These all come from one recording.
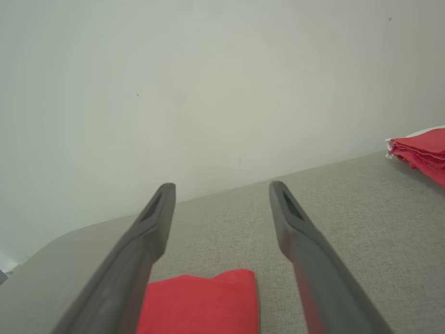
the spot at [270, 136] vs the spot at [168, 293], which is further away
the spot at [270, 136]

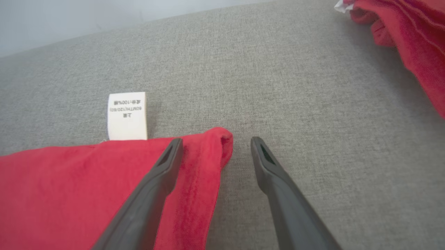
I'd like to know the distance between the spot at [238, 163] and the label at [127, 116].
82 mm

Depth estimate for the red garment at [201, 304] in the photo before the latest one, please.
223 mm

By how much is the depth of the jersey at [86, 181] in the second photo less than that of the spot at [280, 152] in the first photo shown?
504 mm

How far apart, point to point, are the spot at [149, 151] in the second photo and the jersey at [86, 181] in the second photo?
46 mm

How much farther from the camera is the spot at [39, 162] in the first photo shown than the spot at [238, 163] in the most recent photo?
658 mm

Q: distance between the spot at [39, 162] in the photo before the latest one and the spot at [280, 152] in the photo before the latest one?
754 mm

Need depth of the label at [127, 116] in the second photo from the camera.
117 mm

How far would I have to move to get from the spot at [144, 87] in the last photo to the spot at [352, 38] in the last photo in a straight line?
191 mm

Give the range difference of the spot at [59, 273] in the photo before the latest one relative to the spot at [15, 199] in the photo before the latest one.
-436 mm

